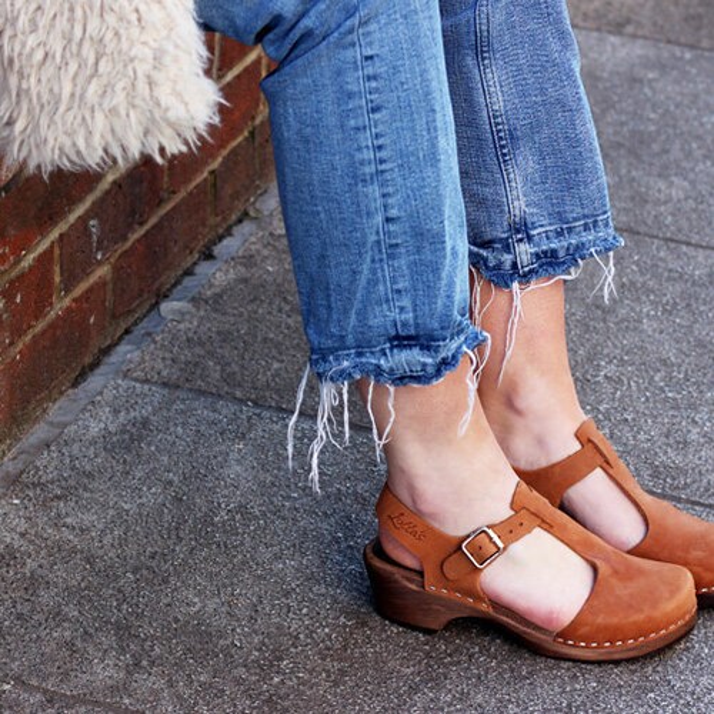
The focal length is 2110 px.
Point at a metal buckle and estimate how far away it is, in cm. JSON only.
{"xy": [493, 540], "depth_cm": 144.9}
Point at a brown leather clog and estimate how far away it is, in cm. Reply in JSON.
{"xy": [461, 560], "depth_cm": 145.6}
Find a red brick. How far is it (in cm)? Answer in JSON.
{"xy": [162, 250], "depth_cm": 189.1}
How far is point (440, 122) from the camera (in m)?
1.349
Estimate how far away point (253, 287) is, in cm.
194.0
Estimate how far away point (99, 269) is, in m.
1.767
